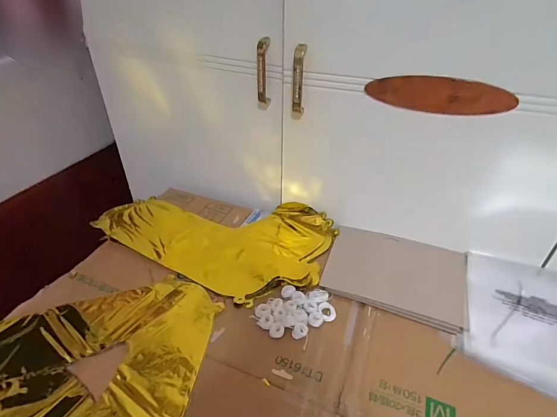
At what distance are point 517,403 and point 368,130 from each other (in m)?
0.51

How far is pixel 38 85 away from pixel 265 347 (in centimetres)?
91.8

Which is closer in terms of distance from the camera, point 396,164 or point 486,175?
point 486,175

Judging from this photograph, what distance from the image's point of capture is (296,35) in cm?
72.1

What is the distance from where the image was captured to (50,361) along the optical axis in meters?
0.46

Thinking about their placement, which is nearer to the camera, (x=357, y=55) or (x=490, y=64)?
(x=490, y=64)

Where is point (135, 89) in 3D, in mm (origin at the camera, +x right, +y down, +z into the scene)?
(-311, -258, 763)

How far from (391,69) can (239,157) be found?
14.18 inches

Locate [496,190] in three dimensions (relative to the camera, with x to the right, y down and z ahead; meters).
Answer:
(0.373, -0.031, 0.613)

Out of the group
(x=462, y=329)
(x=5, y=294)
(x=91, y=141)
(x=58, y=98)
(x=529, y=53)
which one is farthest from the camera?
(x=91, y=141)

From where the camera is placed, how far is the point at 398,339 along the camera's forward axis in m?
0.50

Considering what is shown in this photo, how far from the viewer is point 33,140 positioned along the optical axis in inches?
36.49

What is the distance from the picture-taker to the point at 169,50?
713mm

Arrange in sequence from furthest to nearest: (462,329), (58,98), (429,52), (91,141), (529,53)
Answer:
(91,141), (58,98), (429,52), (529,53), (462,329)

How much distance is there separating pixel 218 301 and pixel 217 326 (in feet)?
0.14

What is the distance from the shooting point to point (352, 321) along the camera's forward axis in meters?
0.52

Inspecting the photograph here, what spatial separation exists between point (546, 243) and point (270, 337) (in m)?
0.47

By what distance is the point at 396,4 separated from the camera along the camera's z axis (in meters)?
0.68

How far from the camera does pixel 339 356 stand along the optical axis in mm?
478

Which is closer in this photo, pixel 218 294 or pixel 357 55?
pixel 218 294

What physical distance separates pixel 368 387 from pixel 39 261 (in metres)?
0.84

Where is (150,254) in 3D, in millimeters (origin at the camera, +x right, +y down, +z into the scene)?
(-227, 82, 625)

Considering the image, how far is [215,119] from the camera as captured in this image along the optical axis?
2.450 feet
